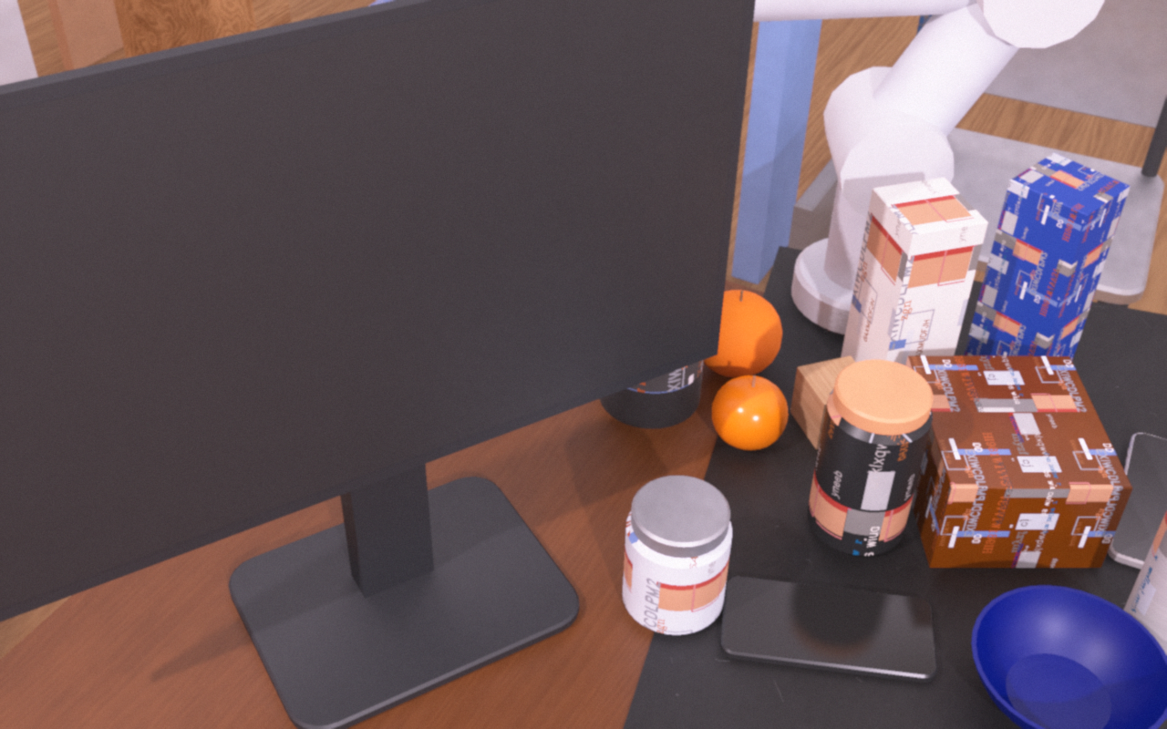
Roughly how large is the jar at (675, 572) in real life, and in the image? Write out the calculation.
Real size ≈ 11.2 cm
Edge pixels: (671, 633), (683, 476)
Size in the image = sqrt((683 - 671)^2 + (633 - 476)^2) = 157 px
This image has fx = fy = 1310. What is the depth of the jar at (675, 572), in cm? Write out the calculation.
Distance from the camera = focal length * real size / size in the image = 1310 * 11.2 / 157 = 93.5 cm
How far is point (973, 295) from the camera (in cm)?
125.4
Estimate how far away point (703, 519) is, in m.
0.89
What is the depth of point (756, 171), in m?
2.69
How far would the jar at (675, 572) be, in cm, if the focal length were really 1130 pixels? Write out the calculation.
Distance from the camera = focal length * real size / size in the image = 1130 * 11.2 / 157 = 80.6 cm
